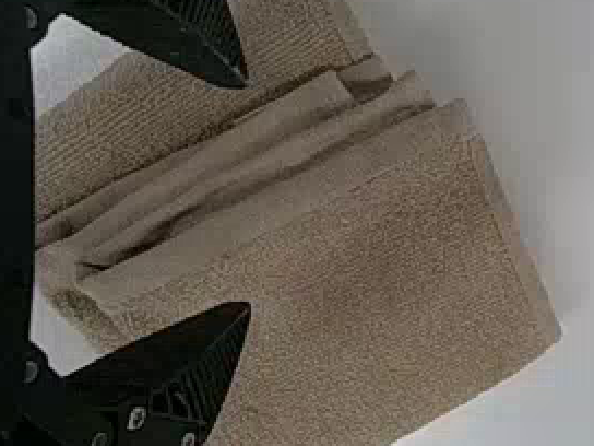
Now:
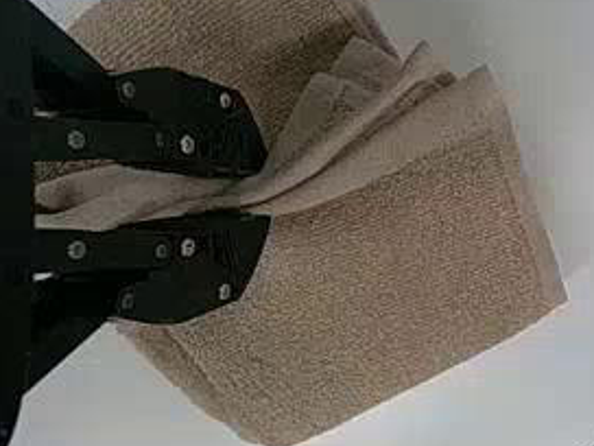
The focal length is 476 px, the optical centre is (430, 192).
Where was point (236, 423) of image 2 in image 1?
out of view
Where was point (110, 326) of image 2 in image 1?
hidden
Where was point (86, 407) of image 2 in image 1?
out of view
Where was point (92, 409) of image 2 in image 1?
out of view
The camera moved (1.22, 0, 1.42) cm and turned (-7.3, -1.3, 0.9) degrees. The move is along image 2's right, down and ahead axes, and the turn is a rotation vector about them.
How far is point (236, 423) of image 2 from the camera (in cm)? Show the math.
Match in image 1: out of view, so can't triangulate
Depth by eye ≈ 22.8 cm
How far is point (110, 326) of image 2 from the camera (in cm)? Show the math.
Match in image 1: hidden, so can't triangulate
Depth by eye ≈ 24.5 cm
